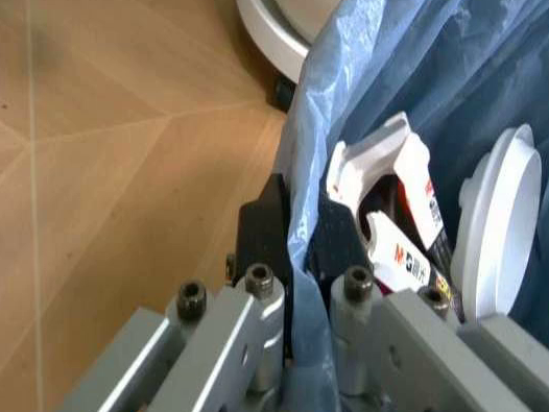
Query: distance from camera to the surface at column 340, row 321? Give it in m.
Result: ~0.091 meters
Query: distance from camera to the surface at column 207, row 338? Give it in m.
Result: ~0.075 meters
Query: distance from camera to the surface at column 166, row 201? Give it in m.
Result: ~0.483 meters
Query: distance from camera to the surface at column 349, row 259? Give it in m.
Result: ~0.104 meters
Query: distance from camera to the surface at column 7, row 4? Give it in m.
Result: ~0.539 meters
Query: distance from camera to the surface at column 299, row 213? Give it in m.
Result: ~0.105 meters
